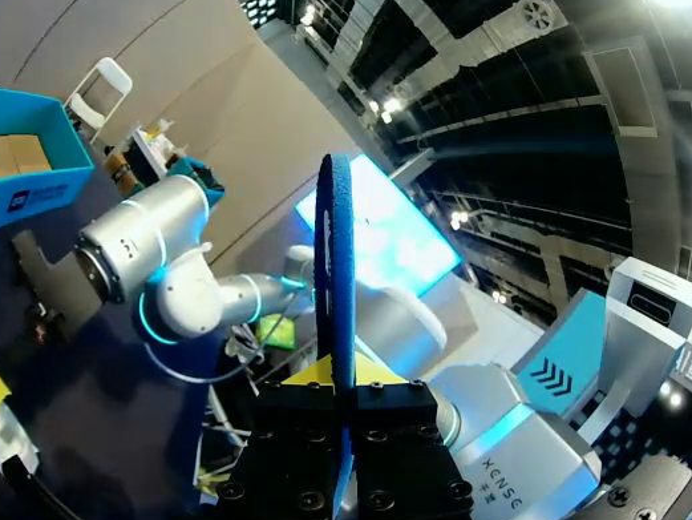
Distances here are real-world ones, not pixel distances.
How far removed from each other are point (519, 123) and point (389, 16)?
303.9 centimetres

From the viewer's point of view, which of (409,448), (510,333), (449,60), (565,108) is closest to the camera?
(409,448)

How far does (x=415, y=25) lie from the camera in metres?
3.47

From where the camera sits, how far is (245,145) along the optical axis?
206.6 centimetres

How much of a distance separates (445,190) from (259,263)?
5615mm

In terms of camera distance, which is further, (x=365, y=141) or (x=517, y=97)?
(x=365, y=141)

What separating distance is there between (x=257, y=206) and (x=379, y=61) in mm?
4954

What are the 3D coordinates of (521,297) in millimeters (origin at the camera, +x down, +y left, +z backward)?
(955, -4251, -5851)

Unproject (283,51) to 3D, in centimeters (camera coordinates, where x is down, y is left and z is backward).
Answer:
(-513.9, 158.0, -543.9)

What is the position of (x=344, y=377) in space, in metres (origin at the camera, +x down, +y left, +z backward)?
(0.040, 0.001, -0.090)

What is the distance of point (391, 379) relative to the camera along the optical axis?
0.306 ft

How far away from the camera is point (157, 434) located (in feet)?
1.27

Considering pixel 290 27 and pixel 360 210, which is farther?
pixel 290 27

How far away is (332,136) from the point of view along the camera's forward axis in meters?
2.12

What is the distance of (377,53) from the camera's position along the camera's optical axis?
475.0 centimetres

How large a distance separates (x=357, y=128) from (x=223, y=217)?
5.47 metres

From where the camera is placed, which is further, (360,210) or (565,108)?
(565,108)

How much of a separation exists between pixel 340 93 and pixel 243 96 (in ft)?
16.77

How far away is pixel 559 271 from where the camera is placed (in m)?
4.49

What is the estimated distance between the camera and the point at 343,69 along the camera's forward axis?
18.777 feet

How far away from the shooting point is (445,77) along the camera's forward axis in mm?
3904

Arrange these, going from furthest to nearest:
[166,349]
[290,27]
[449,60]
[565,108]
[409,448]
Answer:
[290,27]
[449,60]
[565,108]
[166,349]
[409,448]

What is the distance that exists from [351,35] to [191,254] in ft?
21.04
